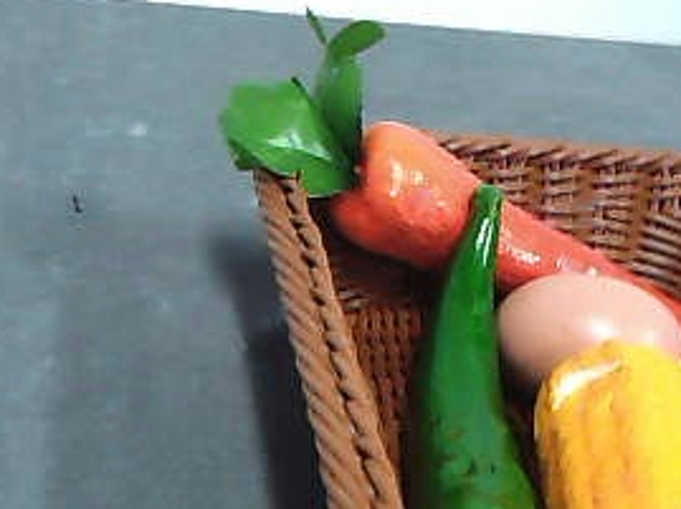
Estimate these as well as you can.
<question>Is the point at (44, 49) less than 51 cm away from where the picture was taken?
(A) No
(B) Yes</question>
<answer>(A)</answer>
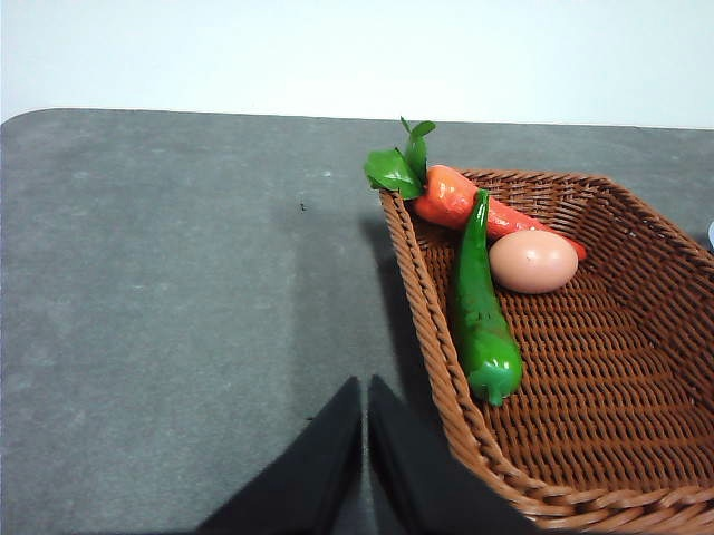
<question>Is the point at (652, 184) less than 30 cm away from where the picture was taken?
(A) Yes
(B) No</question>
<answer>(B)</answer>
